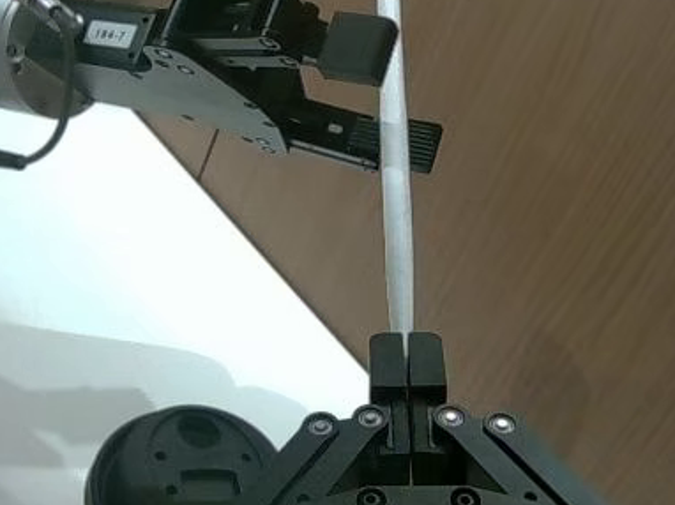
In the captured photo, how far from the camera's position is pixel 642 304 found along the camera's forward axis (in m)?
0.430

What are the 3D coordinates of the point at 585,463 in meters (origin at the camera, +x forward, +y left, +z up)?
(0.464, -0.164, -0.139)

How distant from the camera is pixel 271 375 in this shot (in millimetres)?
543

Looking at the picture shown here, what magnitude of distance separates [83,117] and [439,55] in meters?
0.440

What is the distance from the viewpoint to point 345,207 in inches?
24.13

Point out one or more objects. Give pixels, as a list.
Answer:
- straw (394, 191)

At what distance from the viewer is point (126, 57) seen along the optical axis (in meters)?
0.242

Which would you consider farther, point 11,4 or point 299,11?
point 11,4

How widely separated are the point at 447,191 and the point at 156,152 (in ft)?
1.246

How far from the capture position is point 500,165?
0.498 metres

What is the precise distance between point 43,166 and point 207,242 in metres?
0.170

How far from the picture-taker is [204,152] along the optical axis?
76.1 centimetres

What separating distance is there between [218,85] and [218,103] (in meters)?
0.015

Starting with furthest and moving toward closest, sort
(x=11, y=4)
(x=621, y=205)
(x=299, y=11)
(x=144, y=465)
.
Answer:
(x=621, y=205) → (x=144, y=465) → (x=11, y=4) → (x=299, y=11)

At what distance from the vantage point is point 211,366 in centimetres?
52.3

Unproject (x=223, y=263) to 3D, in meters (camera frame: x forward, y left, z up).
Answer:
(0.647, 0.105, -0.010)

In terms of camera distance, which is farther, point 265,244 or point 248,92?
point 265,244

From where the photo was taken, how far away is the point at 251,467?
0.993ft
